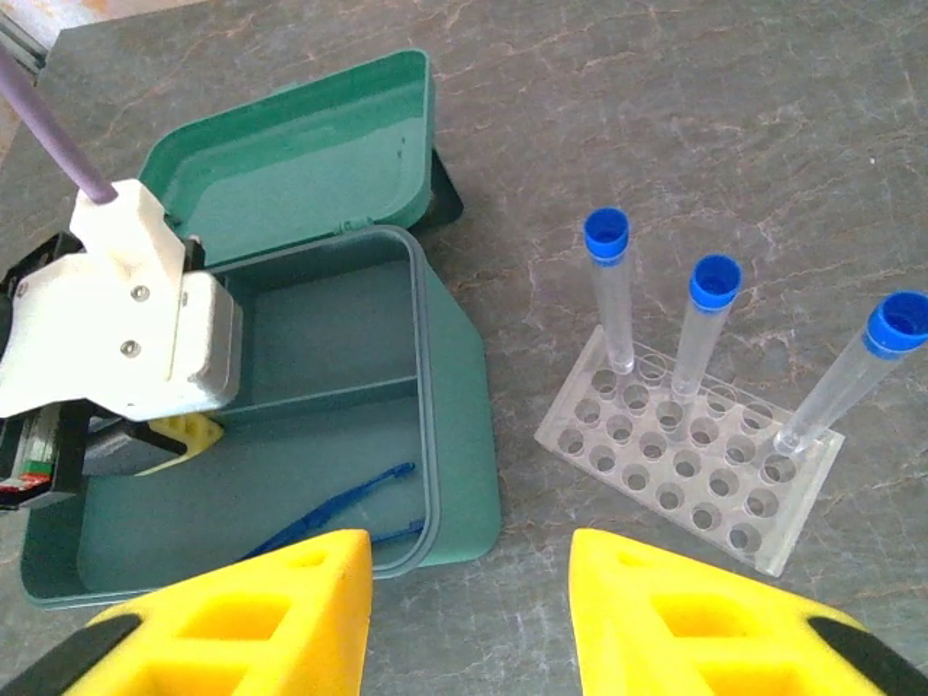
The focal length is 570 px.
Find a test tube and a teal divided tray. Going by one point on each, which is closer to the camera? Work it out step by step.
Test tube: pixel (893, 332), depth ≈ 15.7 cm
Teal divided tray: pixel (366, 370), depth ≈ 28.4 cm
Depths: 15.7 < 28.4
Closer to the camera: test tube
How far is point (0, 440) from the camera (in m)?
0.181
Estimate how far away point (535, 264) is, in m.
0.385
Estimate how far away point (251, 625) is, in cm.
7.2
